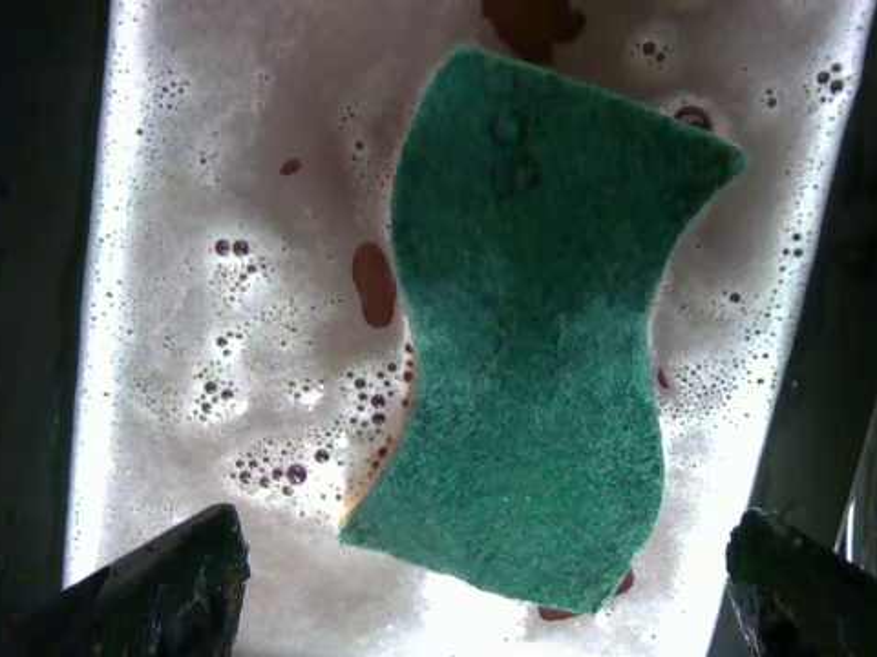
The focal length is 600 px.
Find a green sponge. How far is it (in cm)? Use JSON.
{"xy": [539, 329], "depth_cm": 12.9}
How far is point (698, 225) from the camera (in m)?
0.145
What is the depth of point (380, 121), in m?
0.139
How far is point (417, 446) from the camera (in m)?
0.138
